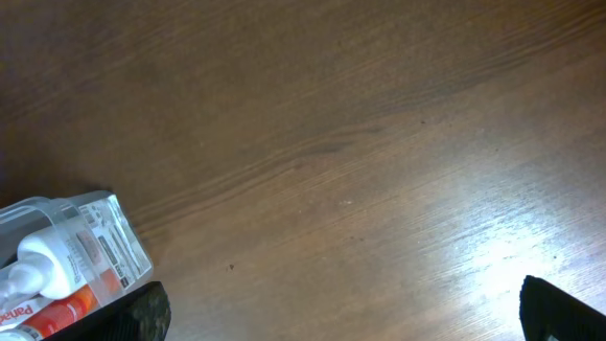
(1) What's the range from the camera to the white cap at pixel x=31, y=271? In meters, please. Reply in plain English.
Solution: Around 0.272m.
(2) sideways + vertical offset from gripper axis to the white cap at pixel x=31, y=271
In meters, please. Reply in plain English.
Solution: It's 0.244m to the left and 0.112m down in the gripper's frame.
